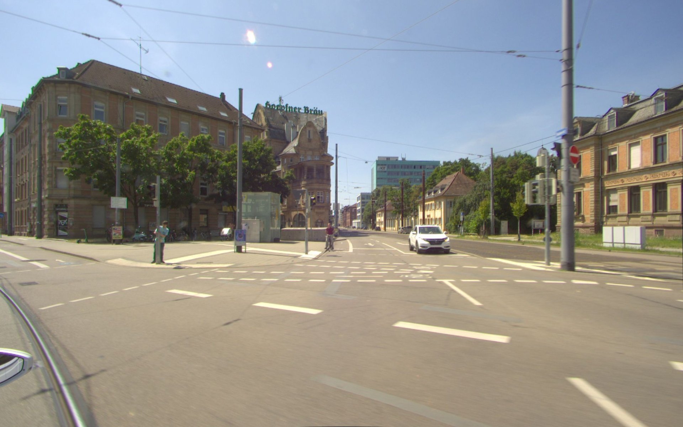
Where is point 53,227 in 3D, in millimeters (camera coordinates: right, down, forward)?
(-28981, 693, 35101)

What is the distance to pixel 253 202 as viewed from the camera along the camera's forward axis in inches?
1177

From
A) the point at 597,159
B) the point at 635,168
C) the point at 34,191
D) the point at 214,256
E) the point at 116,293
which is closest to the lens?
the point at 116,293

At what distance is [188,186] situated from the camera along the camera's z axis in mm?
36289

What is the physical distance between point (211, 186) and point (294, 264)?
36.0 meters

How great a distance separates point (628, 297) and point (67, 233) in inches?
1751

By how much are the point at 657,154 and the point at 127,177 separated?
48362mm

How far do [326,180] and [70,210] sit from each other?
3578 centimetres

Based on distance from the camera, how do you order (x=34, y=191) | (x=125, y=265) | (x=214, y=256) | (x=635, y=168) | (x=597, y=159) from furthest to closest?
(x=34, y=191) > (x=597, y=159) > (x=635, y=168) > (x=214, y=256) > (x=125, y=265)

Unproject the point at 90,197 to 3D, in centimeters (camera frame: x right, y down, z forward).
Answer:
(-2631, -229, 3662)

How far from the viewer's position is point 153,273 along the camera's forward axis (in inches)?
461

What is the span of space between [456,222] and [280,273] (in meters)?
53.0

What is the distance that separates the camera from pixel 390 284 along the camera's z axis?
897cm

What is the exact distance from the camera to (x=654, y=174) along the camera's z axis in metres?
32.0

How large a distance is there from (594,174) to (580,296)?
38.8 metres

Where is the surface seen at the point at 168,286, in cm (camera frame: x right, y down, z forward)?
(-447, 166, 899)

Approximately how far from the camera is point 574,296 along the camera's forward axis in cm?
719

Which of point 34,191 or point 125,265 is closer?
point 125,265

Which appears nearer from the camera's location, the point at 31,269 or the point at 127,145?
the point at 31,269

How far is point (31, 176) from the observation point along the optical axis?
4237 centimetres

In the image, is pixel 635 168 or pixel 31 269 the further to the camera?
pixel 635 168

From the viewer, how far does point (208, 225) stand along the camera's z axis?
154ft

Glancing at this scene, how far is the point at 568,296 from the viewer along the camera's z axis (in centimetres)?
728
